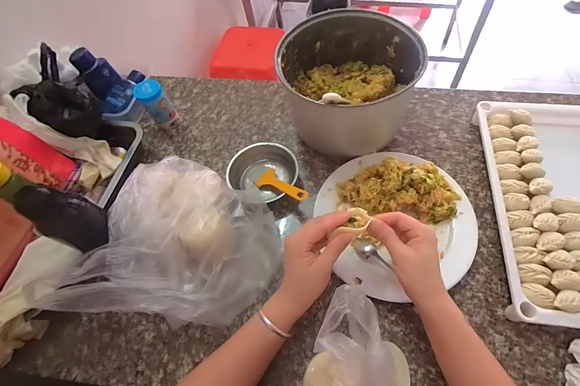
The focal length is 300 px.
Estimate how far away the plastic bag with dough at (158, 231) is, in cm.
43.3
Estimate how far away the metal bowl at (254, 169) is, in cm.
53.0
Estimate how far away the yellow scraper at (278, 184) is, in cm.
50.3
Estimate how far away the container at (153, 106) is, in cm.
59.0
